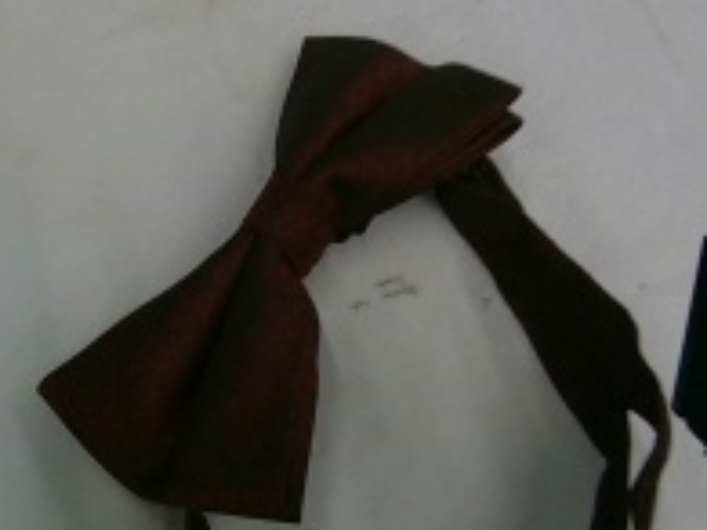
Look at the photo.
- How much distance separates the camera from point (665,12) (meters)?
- Its depth is about 0.238 meters.
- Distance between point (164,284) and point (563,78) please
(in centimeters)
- My estimate is 12.2 centimeters.
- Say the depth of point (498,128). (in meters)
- It's roughly 0.181 meters from the lens.
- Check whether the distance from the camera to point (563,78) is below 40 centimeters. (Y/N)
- Y
